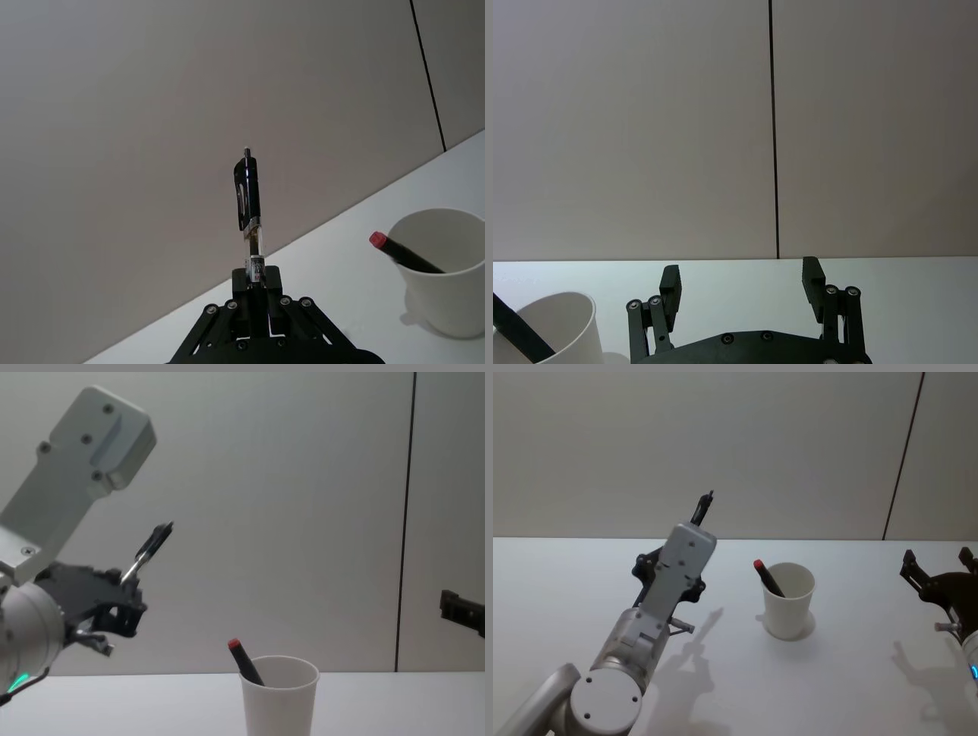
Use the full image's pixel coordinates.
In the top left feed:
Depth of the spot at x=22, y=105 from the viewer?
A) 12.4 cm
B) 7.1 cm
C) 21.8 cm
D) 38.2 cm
D

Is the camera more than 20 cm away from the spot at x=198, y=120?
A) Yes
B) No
A

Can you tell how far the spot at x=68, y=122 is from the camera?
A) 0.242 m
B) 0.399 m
B

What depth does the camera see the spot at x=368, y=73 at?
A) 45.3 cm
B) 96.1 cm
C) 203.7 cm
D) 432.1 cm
A

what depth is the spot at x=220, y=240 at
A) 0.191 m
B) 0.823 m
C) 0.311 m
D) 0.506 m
D

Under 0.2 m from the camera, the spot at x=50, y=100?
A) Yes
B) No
B

